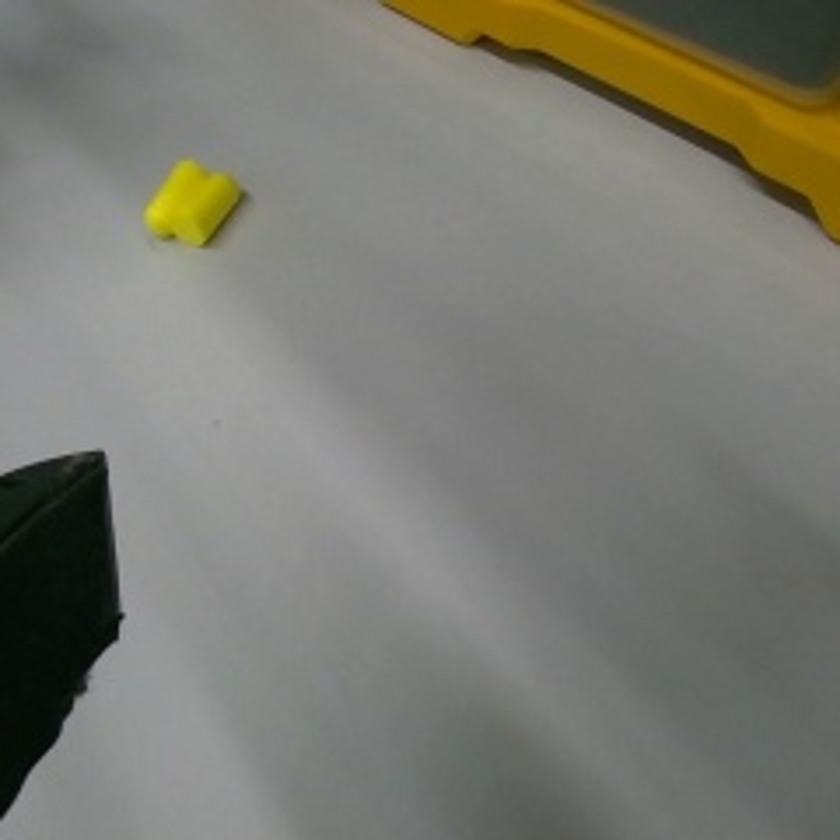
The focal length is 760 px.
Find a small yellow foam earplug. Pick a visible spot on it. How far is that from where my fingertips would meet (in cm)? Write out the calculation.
Where the fingertips would meet: pixel (468, 464), depth ~ 11.2 cm
Small yellow foam earplug: pixel (190, 208), depth ~ 22.6 cm
Ahead = object depth - fingertip depth = 22.6 - 11.2 = 11.4 cm
Right of the fingertips ~ -7.4 cm
Down from the fingertips ~ -6.9 cm
Total distance = sqrt(ahead**2 + right**2 + down**2) = sqrt(11.4**2 + (-7.4)**2 + (-6.9)**2) = 15.2 cm
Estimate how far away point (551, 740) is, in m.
0.139
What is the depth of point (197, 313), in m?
0.214
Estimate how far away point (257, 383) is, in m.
0.197
